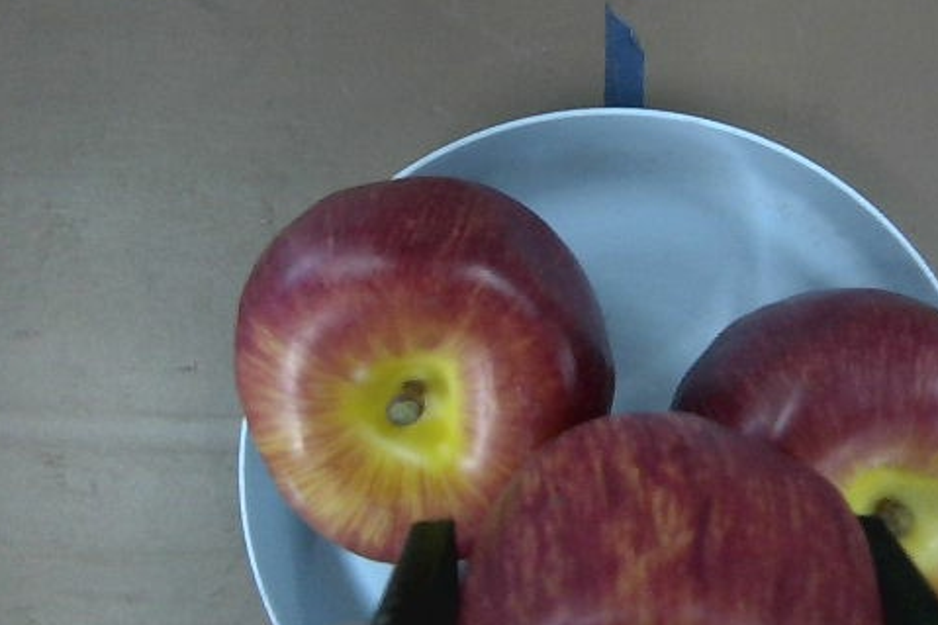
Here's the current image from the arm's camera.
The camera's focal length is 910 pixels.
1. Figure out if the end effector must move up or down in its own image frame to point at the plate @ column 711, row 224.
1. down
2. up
2.
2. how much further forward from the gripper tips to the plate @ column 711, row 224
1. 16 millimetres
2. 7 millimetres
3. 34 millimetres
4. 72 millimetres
4.
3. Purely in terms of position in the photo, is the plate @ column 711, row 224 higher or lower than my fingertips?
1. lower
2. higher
2.
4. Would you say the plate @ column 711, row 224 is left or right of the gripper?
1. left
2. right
2.
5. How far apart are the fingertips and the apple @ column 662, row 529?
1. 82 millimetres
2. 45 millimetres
2.
